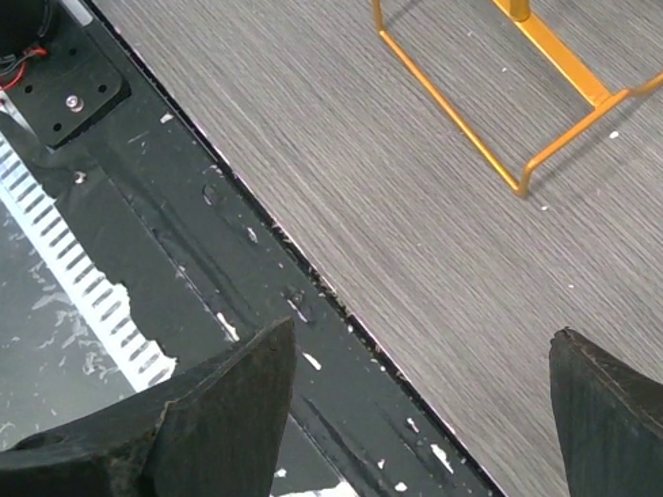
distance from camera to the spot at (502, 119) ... 356 mm.
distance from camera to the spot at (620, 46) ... 345 mm.
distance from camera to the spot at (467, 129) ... 356 mm.
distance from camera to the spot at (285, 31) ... 415 mm.
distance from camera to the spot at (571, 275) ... 322 mm.
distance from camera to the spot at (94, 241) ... 413 mm.
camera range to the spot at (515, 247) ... 336 mm.
